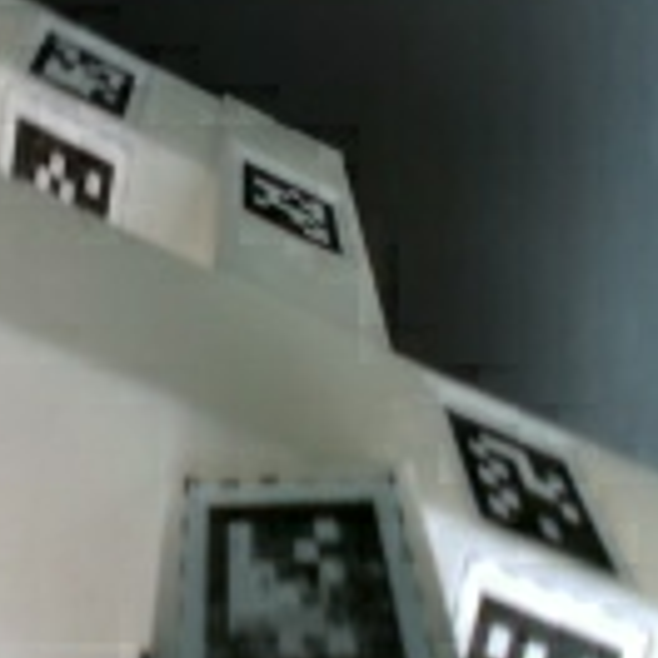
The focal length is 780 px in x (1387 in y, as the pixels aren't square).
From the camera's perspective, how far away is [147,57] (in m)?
0.185

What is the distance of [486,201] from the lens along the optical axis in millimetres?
201

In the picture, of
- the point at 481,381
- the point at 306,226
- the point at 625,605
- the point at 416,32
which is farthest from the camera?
the point at 481,381

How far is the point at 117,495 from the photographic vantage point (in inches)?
3.78

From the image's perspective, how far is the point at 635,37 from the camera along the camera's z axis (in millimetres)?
196

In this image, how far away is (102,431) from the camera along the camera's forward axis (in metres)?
0.094

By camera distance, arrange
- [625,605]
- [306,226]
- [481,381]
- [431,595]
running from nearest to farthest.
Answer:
[431,595] < [625,605] < [306,226] < [481,381]

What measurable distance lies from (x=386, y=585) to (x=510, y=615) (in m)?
0.035

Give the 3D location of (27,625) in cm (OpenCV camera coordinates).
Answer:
(-3.9, 2.2, 9.8)

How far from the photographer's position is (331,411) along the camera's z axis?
109 mm

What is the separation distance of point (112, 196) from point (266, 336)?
2.37 inches

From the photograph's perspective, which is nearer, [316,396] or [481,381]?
[316,396]

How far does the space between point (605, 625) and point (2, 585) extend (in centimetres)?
7.8

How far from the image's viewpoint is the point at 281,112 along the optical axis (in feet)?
0.629

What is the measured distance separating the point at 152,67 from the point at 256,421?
9.9 cm

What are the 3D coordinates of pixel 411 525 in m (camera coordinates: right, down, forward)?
(0.008, 0.011, 0.081)

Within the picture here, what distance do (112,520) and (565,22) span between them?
0.139 meters

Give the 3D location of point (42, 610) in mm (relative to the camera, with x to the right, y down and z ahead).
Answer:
(-37, 20, 98)

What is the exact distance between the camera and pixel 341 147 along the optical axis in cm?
19.5

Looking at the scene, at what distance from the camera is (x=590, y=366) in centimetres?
21.3

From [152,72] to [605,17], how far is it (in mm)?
108

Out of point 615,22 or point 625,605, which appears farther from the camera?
point 615,22

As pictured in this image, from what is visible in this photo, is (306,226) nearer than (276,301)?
No
